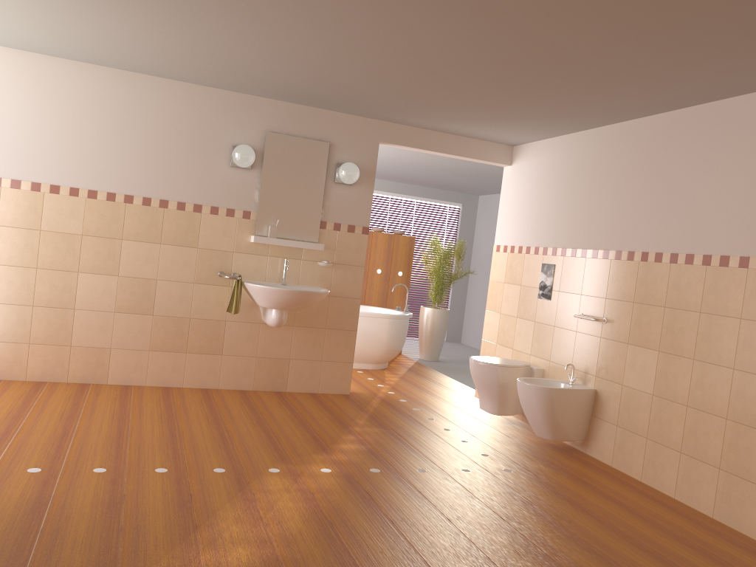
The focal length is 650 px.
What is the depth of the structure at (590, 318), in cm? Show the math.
Edges: (574, 314), (606, 320)
Actual span: about 23.0 cm
Apparent span = sqrt((606 - 574)^2 + (320 - 314)^2) = 33 px
Distance = focal length * actual span / apparent span = 650 * 23.0 / 33 = 453.0 cm
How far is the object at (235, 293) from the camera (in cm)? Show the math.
Edges: (240, 274), (231, 313)
Actual span: about 30.0 cm
Apparent span = sqrt((240 - 231)^2 + (313 - 274)^2) = 40 px
Distance = focal length * actual span / apparent span = 650 * 30.0 / 40 = 487.5 cm
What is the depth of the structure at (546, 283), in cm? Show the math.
Edges: (548, 263), (544, 298)
Actual span: about 27.4 cm
Apparent span = sqrt((548 - 544)^2 + (298 - 263)^2) = 35 px
Distance = focal length * actual span / apparent span = 650 * 27.4 / 35 = 508.9 cm
